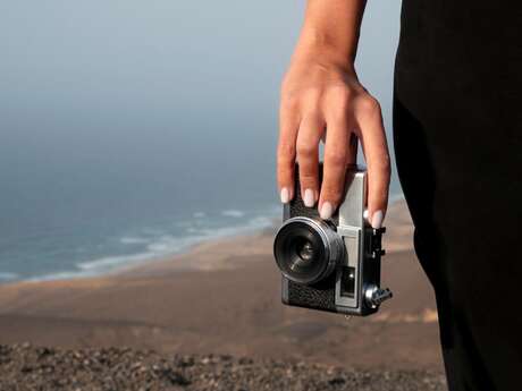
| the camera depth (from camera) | 1022mm |
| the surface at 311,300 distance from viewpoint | 1052mm |
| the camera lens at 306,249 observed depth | 1029mm |
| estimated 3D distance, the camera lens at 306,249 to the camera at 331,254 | 20mm |
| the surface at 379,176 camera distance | 928mm |
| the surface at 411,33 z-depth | 892mm |
